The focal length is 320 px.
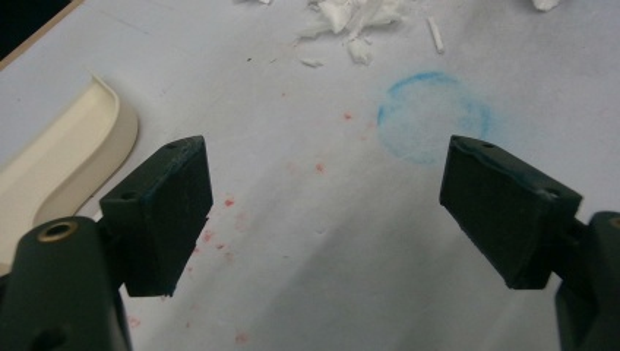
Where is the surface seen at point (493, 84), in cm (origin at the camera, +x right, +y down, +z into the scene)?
(7.9, -4.0, 13.6)

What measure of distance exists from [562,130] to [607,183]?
0.024 metres

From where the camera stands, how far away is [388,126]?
0.467ft

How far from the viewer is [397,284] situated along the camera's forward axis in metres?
0.111

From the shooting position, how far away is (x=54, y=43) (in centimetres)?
30.8

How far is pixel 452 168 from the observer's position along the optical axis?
9.8 centimetres

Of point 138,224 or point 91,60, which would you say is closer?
point 138,224

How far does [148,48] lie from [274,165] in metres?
0.170

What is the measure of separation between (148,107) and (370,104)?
0.146 metres

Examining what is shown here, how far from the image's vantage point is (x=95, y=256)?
0.198 feet

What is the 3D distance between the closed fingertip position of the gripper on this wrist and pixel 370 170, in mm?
34

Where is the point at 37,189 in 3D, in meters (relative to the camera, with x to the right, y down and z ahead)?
(-0.174, 0.009, 0.200)

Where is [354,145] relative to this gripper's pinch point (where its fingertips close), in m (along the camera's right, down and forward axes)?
(0.015, -0.009, 0.036)

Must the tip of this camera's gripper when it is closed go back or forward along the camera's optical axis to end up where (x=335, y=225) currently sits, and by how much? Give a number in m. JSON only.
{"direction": "forward", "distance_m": 0.020}

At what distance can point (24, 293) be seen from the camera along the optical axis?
0.052 meters

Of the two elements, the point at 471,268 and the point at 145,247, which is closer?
the point at 145,247

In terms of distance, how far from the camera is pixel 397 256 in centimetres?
11.5

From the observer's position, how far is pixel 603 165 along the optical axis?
4.26 inches

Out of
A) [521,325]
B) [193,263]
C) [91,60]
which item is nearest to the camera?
[521,325]

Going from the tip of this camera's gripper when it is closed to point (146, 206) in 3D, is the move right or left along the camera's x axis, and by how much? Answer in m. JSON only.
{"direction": "left", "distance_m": 0.041}

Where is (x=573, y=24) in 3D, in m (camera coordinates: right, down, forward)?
(0.115, -0.066, 0.138)

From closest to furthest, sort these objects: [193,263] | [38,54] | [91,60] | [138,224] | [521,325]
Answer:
[138,224] → [521,325] → [193,263] → [91,60] → [38,54]

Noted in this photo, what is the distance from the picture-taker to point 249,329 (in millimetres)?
119

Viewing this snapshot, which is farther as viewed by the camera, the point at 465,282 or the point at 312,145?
the point at 312,145

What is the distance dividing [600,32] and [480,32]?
0.147 feet

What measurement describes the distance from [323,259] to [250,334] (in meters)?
0.039

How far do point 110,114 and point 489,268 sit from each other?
0.231 m
